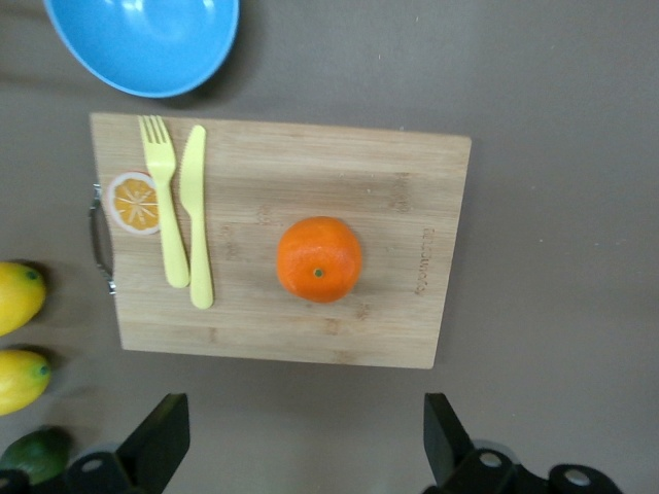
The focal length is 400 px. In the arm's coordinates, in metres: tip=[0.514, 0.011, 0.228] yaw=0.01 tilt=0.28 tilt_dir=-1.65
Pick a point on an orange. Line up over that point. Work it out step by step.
Orange: at (319, 252)
Going straight down, the gripper lands at: (324, 254)
Gap right in the picture: about -0.004 m
Gap up in the picture: about 0.001 m
Picture right, in the arm's axes = (cos(yaw), sin(yaw)) = (cos(0.01), sin(0.01)) = (1.000, 0.010)
Picture up, in the arm's axes = (-sin(yaw), cos(yaw)) = (-0.010, 1.000)
Move = gap right * picture right + gap up * picture up = -0.004 * (1.000, 0.010) + 0.001 * (-0.010, 1.000) = (-0.004, 0.001) m
Goal = tip + move = (0.514, 0.011) + (-0.004, 0.001) = (0.510, 0.012) m
Length of the move = sqrt((-0.004)^2 + 0.001^2) = 0.004 m
Lined up already (within 0.02 m)? 0.004 < 0.02, so yes
